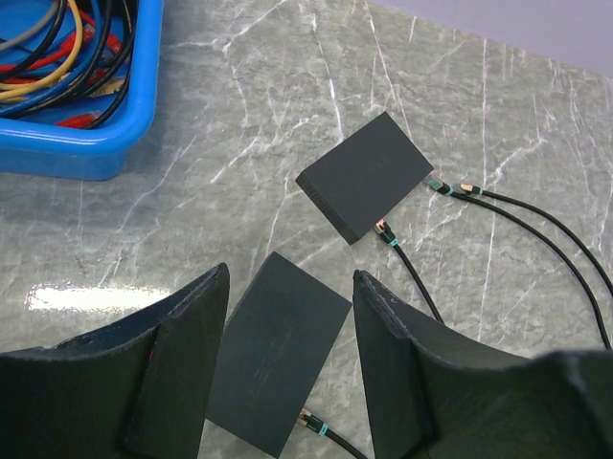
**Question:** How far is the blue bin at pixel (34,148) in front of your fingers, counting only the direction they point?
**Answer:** 11 centimeters more.

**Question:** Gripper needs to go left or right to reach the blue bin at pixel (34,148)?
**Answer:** Pretty sure it's left.

